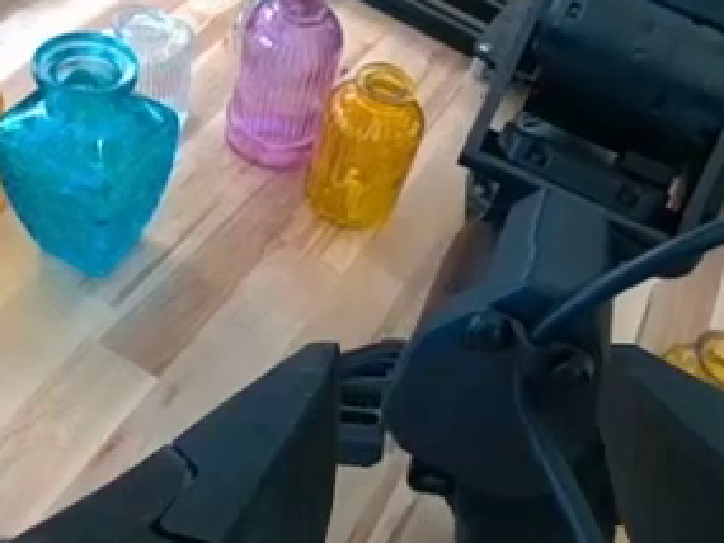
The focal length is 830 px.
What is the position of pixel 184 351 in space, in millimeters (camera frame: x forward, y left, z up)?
(446, 94, -42)

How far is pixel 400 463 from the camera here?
1.418 ft

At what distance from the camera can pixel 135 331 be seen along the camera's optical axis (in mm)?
448

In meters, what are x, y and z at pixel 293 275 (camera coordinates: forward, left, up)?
(0.493, 0.040, -0.002)

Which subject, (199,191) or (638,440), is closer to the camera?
(638,440)

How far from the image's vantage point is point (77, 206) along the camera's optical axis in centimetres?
40.6

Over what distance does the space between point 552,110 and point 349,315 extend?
246 mm

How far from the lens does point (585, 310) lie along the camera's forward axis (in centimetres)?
20.6

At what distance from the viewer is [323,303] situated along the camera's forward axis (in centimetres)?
48.5

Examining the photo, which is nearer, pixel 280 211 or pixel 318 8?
pixel 318 8

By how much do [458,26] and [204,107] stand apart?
0.230 metres

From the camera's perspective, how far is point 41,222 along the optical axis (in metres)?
0.424

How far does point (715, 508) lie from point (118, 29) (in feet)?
1.523

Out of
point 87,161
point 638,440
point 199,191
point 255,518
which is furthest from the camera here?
point 199,191

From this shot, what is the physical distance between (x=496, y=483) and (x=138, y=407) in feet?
0.758

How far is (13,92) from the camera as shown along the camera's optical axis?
53.2 cm

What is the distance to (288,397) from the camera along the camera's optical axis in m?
0.086

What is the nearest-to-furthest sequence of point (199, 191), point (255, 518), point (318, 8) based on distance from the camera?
point (255, 518)
point (318, 8)
point (199, 191)

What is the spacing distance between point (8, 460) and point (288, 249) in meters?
0.192

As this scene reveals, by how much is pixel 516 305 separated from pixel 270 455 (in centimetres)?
14.5

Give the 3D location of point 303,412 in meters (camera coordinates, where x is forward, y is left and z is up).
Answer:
(0.082, 0.006, -0.014)

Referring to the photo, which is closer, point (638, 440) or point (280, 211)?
point (638, 440)

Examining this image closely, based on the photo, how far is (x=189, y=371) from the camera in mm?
439
